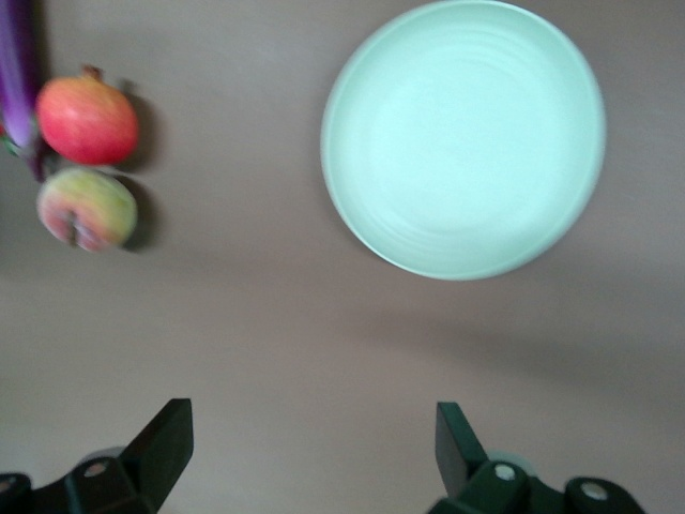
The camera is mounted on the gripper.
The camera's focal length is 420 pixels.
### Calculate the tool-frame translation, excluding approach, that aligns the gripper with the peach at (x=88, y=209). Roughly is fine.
left 22 cm, up 8 cm

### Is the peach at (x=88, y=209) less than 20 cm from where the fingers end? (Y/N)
N

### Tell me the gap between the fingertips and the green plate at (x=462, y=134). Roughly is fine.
29 cm

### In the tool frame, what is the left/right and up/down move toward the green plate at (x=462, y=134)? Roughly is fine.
right 12 cm, up 14 cm

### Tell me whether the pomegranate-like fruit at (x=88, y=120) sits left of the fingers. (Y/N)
Y

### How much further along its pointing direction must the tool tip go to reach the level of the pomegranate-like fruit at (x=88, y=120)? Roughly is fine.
22 cm

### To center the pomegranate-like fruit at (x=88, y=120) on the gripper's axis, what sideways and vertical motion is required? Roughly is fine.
left 21 cm, up 16 cm

